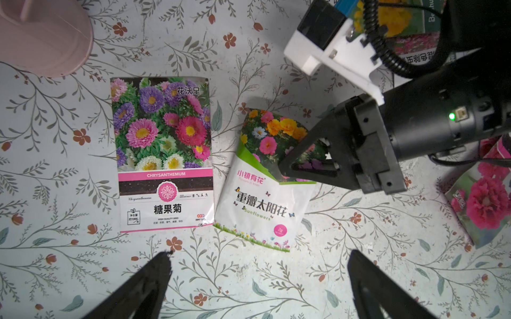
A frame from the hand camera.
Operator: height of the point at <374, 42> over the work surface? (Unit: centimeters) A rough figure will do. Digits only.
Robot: 11
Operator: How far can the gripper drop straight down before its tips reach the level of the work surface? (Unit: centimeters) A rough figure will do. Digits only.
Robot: 14
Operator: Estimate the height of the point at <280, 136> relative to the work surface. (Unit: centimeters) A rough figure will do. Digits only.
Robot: 3
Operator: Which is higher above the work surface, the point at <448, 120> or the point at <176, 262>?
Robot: point at <448, 120>
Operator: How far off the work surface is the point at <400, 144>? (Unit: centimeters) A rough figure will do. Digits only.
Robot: 11
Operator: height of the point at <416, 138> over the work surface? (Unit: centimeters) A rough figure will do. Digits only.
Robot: 12
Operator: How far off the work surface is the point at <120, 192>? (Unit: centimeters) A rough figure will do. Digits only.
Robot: 0
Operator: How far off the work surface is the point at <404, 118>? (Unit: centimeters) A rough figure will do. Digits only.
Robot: 11
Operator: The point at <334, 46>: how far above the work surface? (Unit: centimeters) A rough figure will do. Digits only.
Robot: 10
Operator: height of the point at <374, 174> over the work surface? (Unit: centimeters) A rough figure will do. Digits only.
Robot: 10
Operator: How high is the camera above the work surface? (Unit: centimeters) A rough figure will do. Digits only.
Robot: 23
